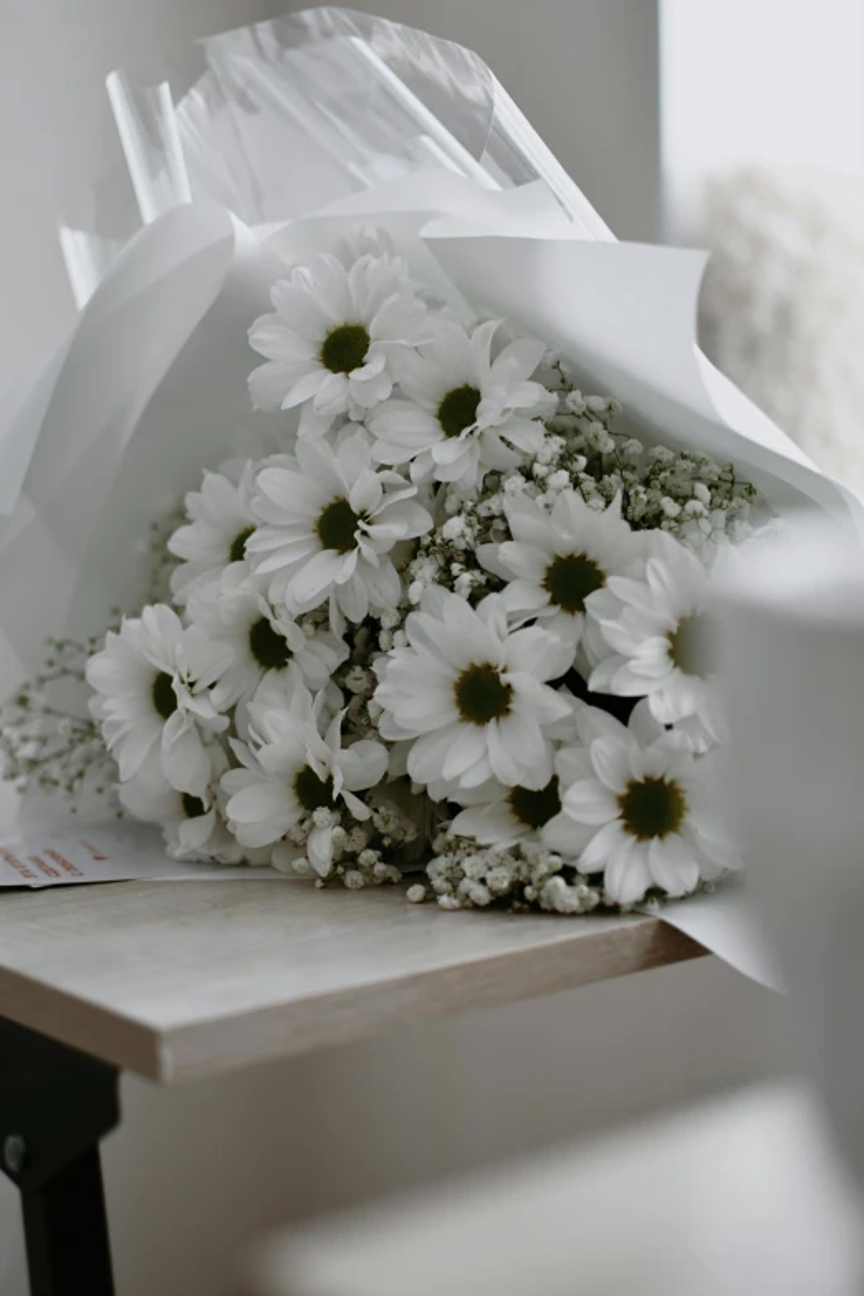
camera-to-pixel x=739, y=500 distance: 28.6in
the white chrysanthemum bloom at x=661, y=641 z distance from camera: 26.8in
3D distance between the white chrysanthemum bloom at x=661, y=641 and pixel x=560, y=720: 1.7in
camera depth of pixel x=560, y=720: 27.5in
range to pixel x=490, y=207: 29.8in
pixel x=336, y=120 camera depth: 31.9in
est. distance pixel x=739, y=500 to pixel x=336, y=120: 8.6in
